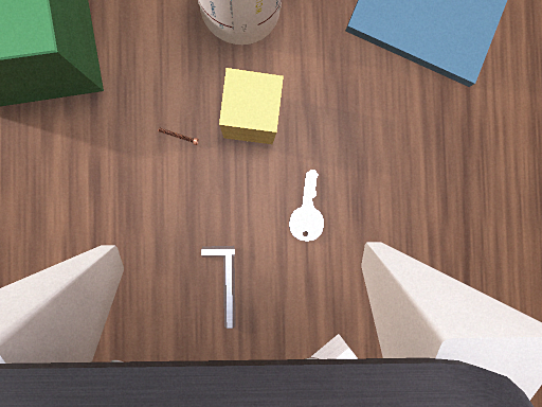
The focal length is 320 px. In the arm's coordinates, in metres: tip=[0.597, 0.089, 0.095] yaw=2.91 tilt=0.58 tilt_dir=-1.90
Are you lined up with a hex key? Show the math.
Hex key: pixel (228, 279)
Where the gripper would land: (245, 235)
Error right in the image ≈ -0.012 m
Error up in the image ≈ -0.028 m
Image right, in the arm's axes = (cos(yaw), sin(yaw)) = (cos(2.91), sin(2.91)) = (-0.973, 0.230)
Image up, in the arm's axes = (-sin(yaw), cos(yaw)) = (-0.230, -0.973)
Move = error right · image right + error up · image up = -0.012 · (-0.973, 0.230) + (-0.028) · (-0.230, -0.973) = (0.018, 0.024) m
Goal = tip + move = (0.597, 0.089) + (0.018, 0.024) = (0.615, 0.113) m
Distance to move = √(0.018² + 0.024²) = 0.030 m
Lined up (within 0.02 m)? 0.030 ≥ 0.02, so no
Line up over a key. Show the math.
Key: pixel (307, 212)
Where the gripper would land: (245, 235)
Error right in the image ≈ 0.042 m
Error up in the image ≈ 0.015 m
Image right, in the arm's axes = (cos(yaw), sin(yaw)) = (cos(2.91), sin(2.91)) = (-0.973, 0.230)
Image up, in the arm's axes = (-sin(yaw), cos(yaw)) = (-0.230, -0.973)
Move = error right · image right + error up · image up = 0.042 · (-0.973, 0.230) + 0.015 · (-0.230, -0.973) = (-0.044, -0.005) m
Goal = tip + move = (0.597, 0.089) + (-0.044, -0.005) = (0.553, 0.084) m
Distance to move = √((-0.044)² + (-0.005)²) = 0.044 m
Lined up before moving (within 0.02 m)? 0.044 ≥ 0.02, so no
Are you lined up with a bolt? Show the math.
Bolt: pixel (179, 136)
Where the gripper would land: (245, 235)
Error right in the image ≈ -0.043 m
Error up in the image ≈ 0.067 m
Image right, in the arm's axes = (cos(yaw), sin(yaw)) = (cos(2.91), sin(2.91)) = (-0.973, 0.230)
Image up, in the arm's axes = (-sin(yaw), cos(yaw)) = (-0.230, -0.973)
Move = error right · image right + error up · image up = -0.043 · (-0.973, 0.230) + 0.067 · (-0.230, -0.973) = (0.026, -0.075) m
Goal = tip + move = (0.597, 0.089) + (0.026, -0.075) = (0.623, 0.014) m
Distance to move = √(0.026² + (-0.075)²) = 0.079 m
Lined up (within 0.02 m)? 0.079 ≥ 0.02, so no
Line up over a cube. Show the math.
Cube: pixel (250, 106)
Where the gripper would land: (245, 235)
Error right in the image ≈ 0.003 m
Error up in the image ≈ 0.077 m
Image right, in the arm's axes = (cos(yaw), sin(yaw)) = (cos(2.91), sin(2.91)) = (-0.973, 0.230)
Image up, in the arm's axes = (-sin(yaw), cos(yaw)) = (-0.230, -0.973)
Move = error right · image right + error up · image up = 0.003 · (-0.973, 0.230) + 0.077 · (-0.230, -0.973) = (-0.021, -0.074) m
Goal = tip + move = (0.597, 0.089) + (-0.021, -0.074) = (0.576, 0.015) m
Distance to move = √((-0.021)² + (-0.074)²) = 0.077 m
Lined up before moving (within 0.02 m)? 0.077 ≥ 0.02, so no
